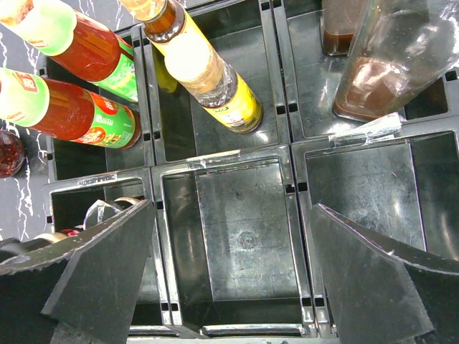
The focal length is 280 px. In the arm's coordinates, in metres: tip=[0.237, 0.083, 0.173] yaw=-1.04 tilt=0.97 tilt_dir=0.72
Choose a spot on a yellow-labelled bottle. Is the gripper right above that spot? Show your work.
Yellow-labelled bottle: pixel (219, 89)
Spot straight below the gripper: (270, 203)
Error right in the picture ≈ -0.017 m
Error up in the picture ≈ 0.080 m
Picture right, in the arm's axes = (cos(yaw), sin(yaw)) = (cos(-1.04), sin(-1.04)) = (0.506, -0.862)
Picture up, in the arm's axes = (-sin(yaw), cos(yaw)) = (0.862, 0.506)
Move = error right × picture right + error up × picture up = -0.017 × (0.506, -0.862) + 0.080 × (0.862, 0.506) = (0.060, 0.055) m
New position = tip + move = (0.237, 0.083) + (0.060, 0.055) = (0.297, 0.138) m
Length of the move = √(0.060² + 0.055²) = 0.081 m
Lined up (within 0.02 m)? 0.081 ≥ 0.02, so no
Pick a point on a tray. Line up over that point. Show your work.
Tray: pixel (228, 222)
Spot straight below the gripper: (270, 203)
Error right in the picture ≈ -0.047 m
Error up in the picture ≈ -0.020 m
Picture right, in the arm's axes = (cos(yaw), sin(yaw)) = (cos(-1.04), sin(-1.04)) = (0.506, -0.862)
Picture up, in the arm's axes = (-sin(yaw), cos(yaw)) = (0.862, 0.506)
Move = error right × picture right + error up × picture up = -0.047 × (0.506, -0.862) + (-0.020) × (0.862, 0.506) = (-0.041, 0.030) m
New position = tip + move = (0.237, 0.083) + (-0.041, 0.030) = (0.196, 0.113) m
Length of the move = √((-0.041)² + 0.030²) = 0.051 m
Already lined up (within 0.02 m)? 0.051 ≥ 0.02, so no
